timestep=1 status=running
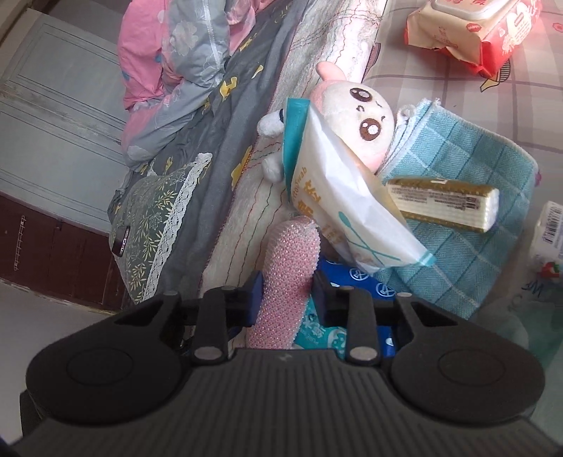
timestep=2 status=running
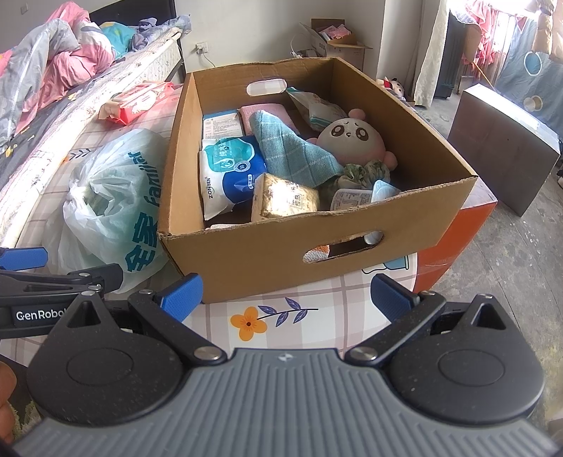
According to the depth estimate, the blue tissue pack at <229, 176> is 31.7 cm from the camera.
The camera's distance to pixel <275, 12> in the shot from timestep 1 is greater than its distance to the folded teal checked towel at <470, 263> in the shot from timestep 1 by 40.9 cm.
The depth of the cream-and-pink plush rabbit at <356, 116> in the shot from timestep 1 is 19.3 cm.
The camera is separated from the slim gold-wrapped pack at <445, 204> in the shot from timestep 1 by 14.1 cm.
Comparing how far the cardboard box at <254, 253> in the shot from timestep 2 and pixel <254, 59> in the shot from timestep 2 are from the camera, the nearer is the cardboard box at <254, 253> in the shot from timestep 2.
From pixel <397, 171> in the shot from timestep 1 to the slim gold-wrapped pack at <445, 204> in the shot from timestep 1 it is 7.8 cm.
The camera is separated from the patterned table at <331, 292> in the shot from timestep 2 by 28.3 cm.
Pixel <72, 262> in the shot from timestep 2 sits 21.8 cm from the camera.
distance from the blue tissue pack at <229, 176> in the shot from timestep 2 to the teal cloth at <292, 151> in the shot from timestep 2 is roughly 9.0 cm
